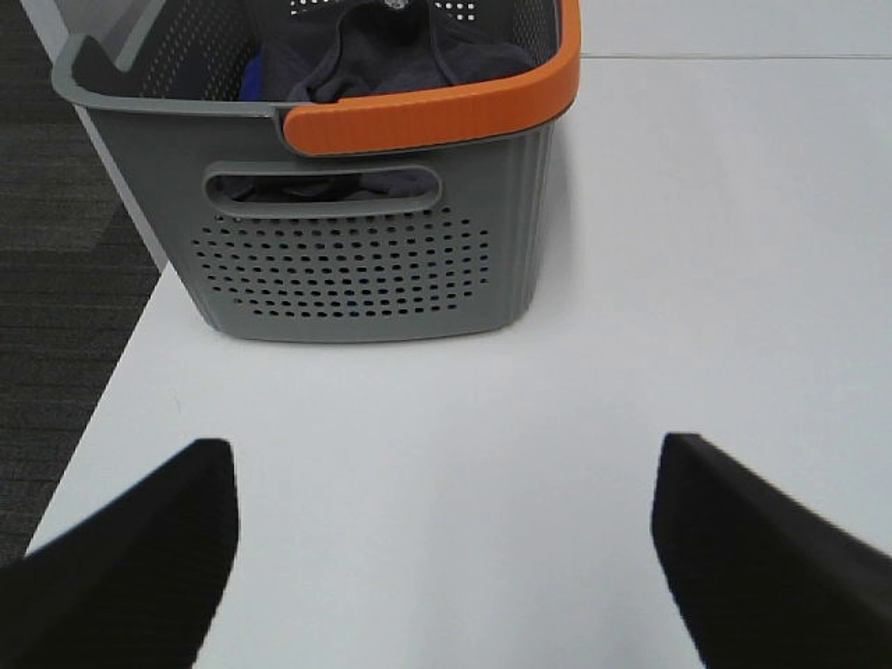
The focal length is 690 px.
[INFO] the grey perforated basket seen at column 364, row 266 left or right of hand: Left
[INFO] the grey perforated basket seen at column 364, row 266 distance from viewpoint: 40 cm
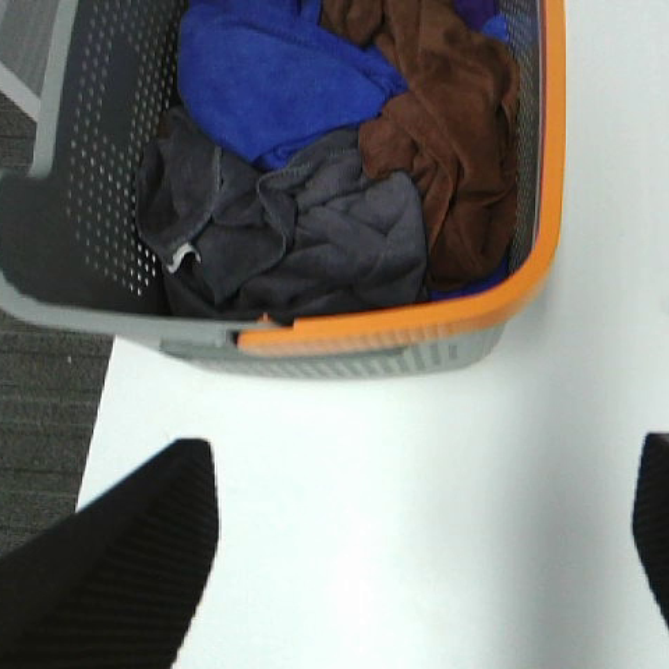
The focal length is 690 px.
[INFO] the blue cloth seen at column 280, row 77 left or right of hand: Left
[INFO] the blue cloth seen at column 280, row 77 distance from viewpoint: 47 cm
